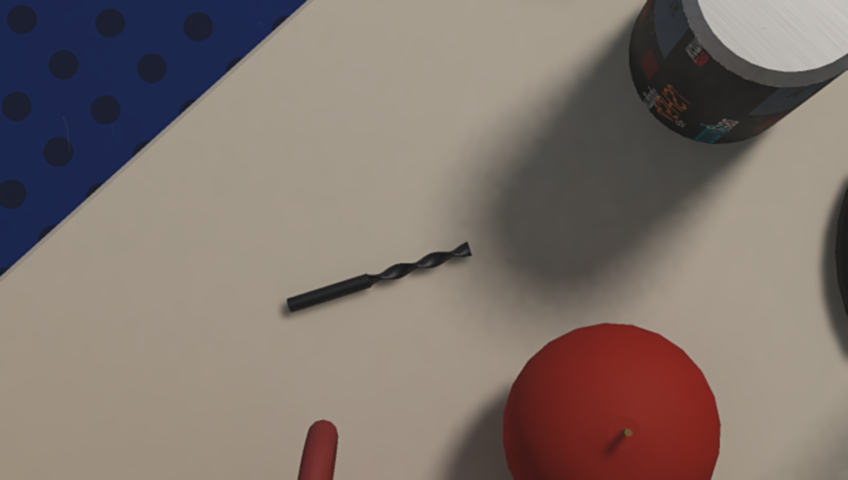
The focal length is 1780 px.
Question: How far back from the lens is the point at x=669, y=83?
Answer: Around 24.0 in.

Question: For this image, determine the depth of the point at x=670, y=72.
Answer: Around 23.6 in.

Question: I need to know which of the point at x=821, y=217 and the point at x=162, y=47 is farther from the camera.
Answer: The point at x=162, y=47.

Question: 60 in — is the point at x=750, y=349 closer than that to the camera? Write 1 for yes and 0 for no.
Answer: 1

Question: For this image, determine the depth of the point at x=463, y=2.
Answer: Around 26.2 in.

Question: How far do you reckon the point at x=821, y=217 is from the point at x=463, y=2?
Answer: Around 6.1 in.

